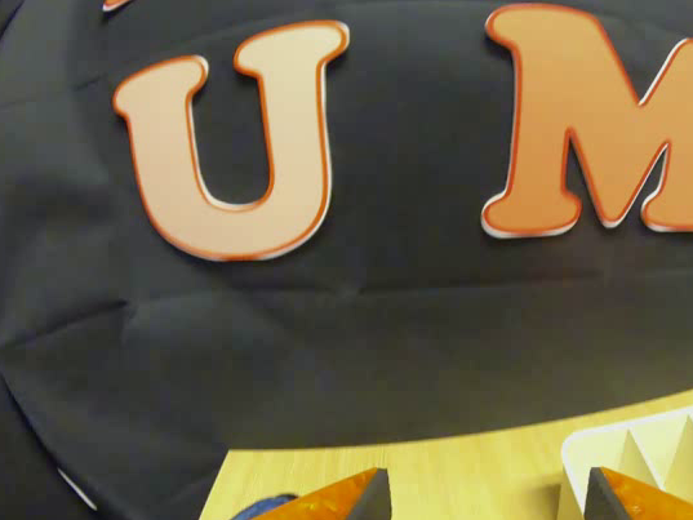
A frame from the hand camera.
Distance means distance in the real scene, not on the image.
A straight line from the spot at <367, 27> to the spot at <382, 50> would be 37 millimetres long.
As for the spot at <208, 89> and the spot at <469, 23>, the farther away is the spot at <208, 89>.
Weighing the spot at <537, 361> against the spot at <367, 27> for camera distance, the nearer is the spot at <367, 27>.
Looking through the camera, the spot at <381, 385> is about 570 millimetres away.
